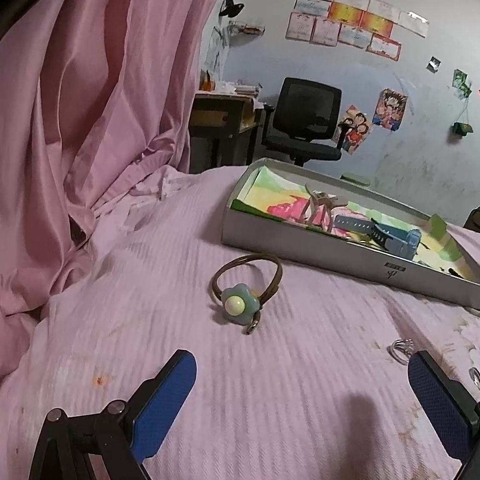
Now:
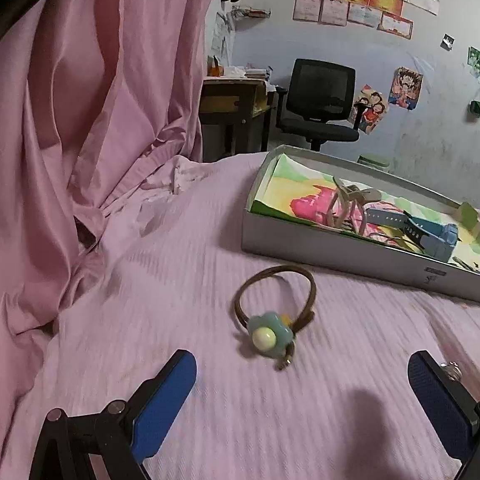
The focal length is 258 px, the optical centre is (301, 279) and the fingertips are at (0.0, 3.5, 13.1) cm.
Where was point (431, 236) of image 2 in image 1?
[395, 238]
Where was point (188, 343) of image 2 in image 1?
[170, 314]
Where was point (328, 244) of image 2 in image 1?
[296, 239]
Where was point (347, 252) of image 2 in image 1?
[313, 247]
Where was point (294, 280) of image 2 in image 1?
[264, 267]
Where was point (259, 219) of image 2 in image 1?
[237, 215]
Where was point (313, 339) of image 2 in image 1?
[278, 313]
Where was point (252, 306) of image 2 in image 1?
[226, 283]
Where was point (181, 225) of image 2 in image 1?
[169, 221]
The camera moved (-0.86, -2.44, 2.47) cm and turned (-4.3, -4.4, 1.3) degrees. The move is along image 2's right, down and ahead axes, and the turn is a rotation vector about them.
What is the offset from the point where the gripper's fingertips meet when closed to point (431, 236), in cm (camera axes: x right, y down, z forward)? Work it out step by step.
In image 1: (395, 238)
Lens distortion: too large to triangulate
Depth by eye ≈ 24.1 cm
Right of the camera ≈ 13.5 cm
Down from the camera ≈ -4.5 cm
From the fingertips = (right, down, depth) - fingertips = (13.5, -4.5, 24.1) - (0.0, 3.5, 13.1) = (13.5, -8.0, 11.0) cm
If I closed now, would that point be between the fingertips? no
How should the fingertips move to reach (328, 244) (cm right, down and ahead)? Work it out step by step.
In image 1: (296, 239)
Lens distortion: small
Without the rotation = (296, 239) rotated by (4.3, 4.4, -1.3) degrees = (315, 219)
Disparity in y = 219 - 244 = -25 px
Pixels from centre = 219 - 279 = -60 px
Depth = (focal length × move down - pixels from centre × move ahead) / disparity = (258 × (-2.44) - (-60) × 2.47) / (-25) = (-629.52 - (-148.2)) / (-25) = -481.32 / (-25) = 19.3 cm
Right of the camera = (x - centre x) × depth / focal length = (328 - 301) × 19.3 / 258 = 2.0 cm
Down from the camera = (y - centre y) × depth / focal length = (244 - 279) × 19.3 / 258 = -2.6 cm
From the fingertips = (right, down, depth) - fingertips = (2.0, -2.6, 19.3) - (0.0, 3.5, 13.1) = (2.0, -6.1, 6.2) cm
If I closed now, would that point be between the fingertips? no
